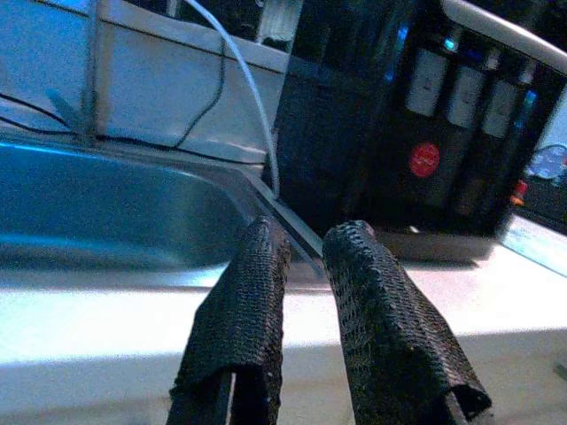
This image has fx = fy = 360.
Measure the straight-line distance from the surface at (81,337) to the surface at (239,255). about 189 mm
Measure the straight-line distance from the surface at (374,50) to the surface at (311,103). about 127 mm
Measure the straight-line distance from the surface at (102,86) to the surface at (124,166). about 148 mm
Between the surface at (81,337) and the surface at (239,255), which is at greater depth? the surface at (81,337)
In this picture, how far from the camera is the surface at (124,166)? about 568 mm
